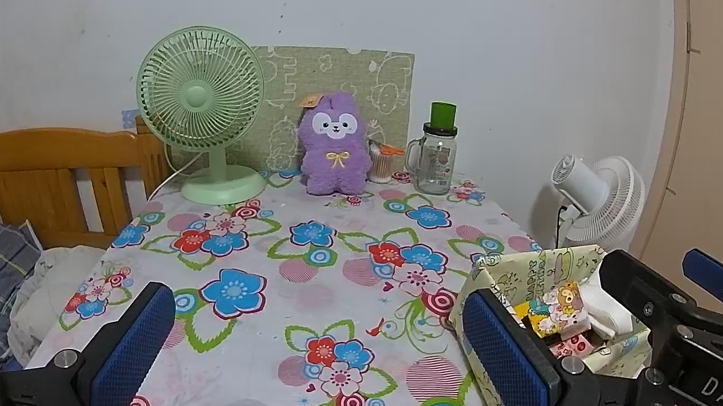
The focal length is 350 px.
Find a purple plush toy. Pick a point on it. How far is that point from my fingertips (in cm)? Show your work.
Where the fingertips would meet: pixel (316, 277), depth ≈ 13.1 cm
Purple plush toy: pixel (334, 154), depth ≈ 66.9 cm
Ahead = object depth − fingertip depth = 66.9 − 13.1 = 53.8 cm
Right of the fingertips ≈ 3.4 cm
Down from the fingertips ≈ -9.8 cm
Straight-line distance = √(ahead² + right² + down²) = √(53.8² + 3.4² + (-9.8)²) = 54.8 cm
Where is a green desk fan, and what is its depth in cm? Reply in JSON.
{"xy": [204, 114], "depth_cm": 52.6}
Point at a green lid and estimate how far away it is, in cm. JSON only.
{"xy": [443, 117], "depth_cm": 64.7}
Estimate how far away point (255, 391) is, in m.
0.277
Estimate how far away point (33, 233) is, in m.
0.761
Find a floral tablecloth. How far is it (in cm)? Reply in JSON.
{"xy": [302, 278], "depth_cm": 43.9}
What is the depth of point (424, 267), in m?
0.466
